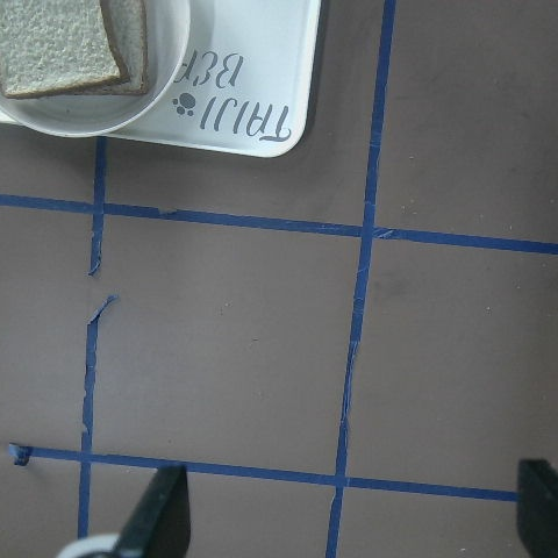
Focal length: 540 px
For the fingers to point right at the bread near 55,47, the wrist-cam view says move up.
Along the gripper's pointing direction, the bread near 55,47 lies ahead of the fingertips by 30.3 cm.
